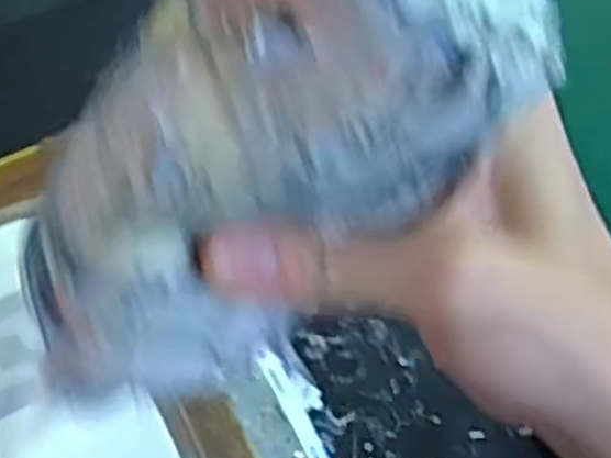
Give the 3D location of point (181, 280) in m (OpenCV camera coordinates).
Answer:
(-0.028, 0.012, 0.191)

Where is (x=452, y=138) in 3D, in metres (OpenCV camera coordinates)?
(0.029, -0.018, 0.167)

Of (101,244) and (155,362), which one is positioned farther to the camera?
(155,362)

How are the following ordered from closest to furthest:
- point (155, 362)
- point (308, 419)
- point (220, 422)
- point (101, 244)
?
point (101, 244)
point (155, 362)
point (220, 422)
point (308, 419)

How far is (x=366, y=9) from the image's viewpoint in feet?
0.471

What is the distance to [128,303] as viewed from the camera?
19.2 cm

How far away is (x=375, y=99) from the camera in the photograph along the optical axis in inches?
6.05

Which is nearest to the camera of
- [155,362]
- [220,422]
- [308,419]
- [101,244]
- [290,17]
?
[290,17]

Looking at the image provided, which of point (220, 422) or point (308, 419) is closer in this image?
point (220, 422)

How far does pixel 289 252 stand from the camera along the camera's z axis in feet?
0.629

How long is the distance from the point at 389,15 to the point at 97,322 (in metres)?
0.102

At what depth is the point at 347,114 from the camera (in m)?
0.156

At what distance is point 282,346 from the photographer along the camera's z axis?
0.383 m

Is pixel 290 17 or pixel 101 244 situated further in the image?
pixel 101 244

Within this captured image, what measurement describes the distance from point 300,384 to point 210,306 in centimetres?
18.8

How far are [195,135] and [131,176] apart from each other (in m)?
0.018

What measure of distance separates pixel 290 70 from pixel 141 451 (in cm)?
19.3

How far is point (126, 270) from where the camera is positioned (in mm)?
185

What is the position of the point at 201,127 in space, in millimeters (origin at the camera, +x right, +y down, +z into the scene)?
(-21, -20, 164)

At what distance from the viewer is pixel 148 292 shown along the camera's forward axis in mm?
190

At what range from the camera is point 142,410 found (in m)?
0.303

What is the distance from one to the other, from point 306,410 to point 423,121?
9.51 inches

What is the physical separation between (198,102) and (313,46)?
1.09 inches
